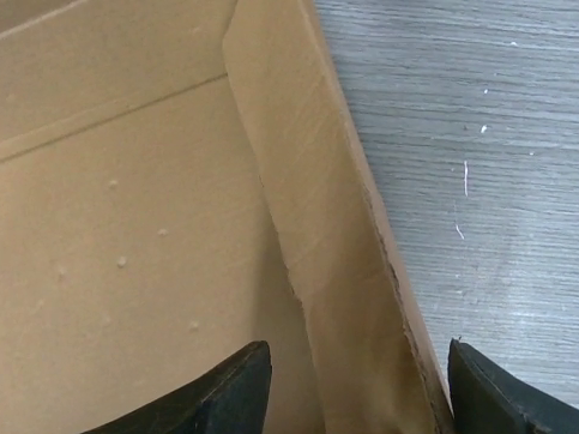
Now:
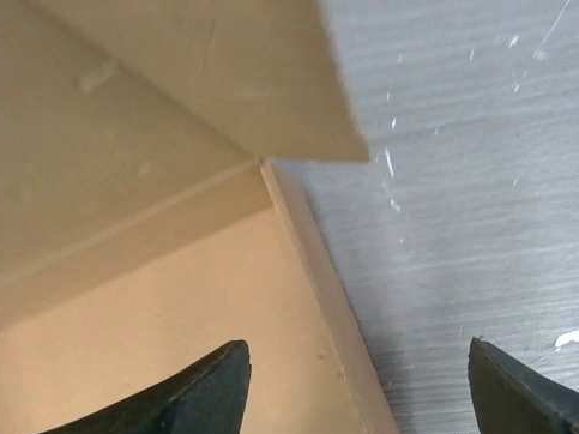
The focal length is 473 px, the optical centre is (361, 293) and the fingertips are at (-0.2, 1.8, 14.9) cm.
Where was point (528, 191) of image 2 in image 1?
out of view
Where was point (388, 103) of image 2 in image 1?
[484, 100]
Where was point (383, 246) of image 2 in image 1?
[434, 275]
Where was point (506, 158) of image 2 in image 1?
out of view
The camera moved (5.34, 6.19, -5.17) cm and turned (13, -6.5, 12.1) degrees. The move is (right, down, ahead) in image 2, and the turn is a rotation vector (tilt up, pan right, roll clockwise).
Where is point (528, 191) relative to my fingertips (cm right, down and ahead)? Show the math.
Match in image 1: out of view, so can't triangulate
Depth by eye ≈ 27.3 cm
Right of the camera = (x - centre x) · depth / focal length = (528 - 361) · 27.3 / 473 = 9.6 cm
Down from the camera = (y - centre y) · depth / focal length = (191 - 293) · 27.3 / 473 = -5.9 cm
Offset = (right, down, depth) - fingertips = (9.6, -5.9, 27.3) - (-0.2, 1.8, 14.9) = (9.8, -7.7, 12.4) cm
Between the fingers? no
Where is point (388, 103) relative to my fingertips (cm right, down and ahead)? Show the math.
Match in image 1: (484, 100)
Lens distortion: small
With the camera's turn undone = (484, 100) rotated by (-13, 6.5, -12.1) degrees = (501, 186)
Shift in x = 501 - 388 = 113 px
Pixels from centre = 501 - 361 = 140 px
Depth = (focal length · move right - pixels from centre · move ahead) / shift = (473 · 5.34 - 140 · (-5.17)) / 113 = (2525.82 - (-723.8)) / 113 = 3249.62 / 113 = 28.8 cm
Right of the camera = (x - centre x) · depth / focal length = (388 - 361) · 28.8 / 473 = 1.6 cm
Down from the camera = (y - centre y) · depth / focal length = (103 - 293) · 28.8 / 473 = -11.6 cm
Offset = (right, down, depth) - fingertips = (1.6, -11.6, 28.8) - (-0.2, 1.8, 14.9) = (1.8, -13.4, 13.9) cm
Between the fingers? no
